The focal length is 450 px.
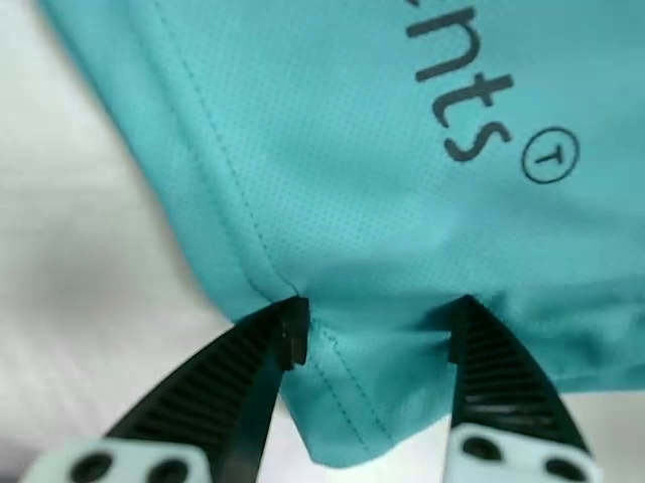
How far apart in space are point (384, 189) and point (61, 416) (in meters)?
0.12

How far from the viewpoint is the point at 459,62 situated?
4.24 inches

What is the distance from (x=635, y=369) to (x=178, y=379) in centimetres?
12.9

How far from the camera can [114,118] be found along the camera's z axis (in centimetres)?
10.5

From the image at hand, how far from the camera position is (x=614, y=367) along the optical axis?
13.5 centimetres

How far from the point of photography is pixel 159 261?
4.88 inches

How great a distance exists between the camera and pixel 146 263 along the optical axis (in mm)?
124

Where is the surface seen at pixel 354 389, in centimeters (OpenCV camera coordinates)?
(0.9, 4.3, 13.4)

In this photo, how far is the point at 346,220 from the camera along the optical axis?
0.373 feet

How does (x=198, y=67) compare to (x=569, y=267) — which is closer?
(x=198, y=67)

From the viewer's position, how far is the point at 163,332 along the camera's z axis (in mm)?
132

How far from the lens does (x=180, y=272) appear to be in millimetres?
126

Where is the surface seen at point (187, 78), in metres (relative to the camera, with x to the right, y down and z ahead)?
(-0.030, -0.036, 0.102)

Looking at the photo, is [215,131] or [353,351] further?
[353,351]

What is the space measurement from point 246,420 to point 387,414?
2.34 inches

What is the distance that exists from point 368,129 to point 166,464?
0.263 ft

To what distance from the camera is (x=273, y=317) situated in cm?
11.5

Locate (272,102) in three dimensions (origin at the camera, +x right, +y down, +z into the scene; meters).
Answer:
(-0.011, -0.032, 0.105)

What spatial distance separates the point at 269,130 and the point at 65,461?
76 millimetres

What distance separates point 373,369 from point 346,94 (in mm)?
77
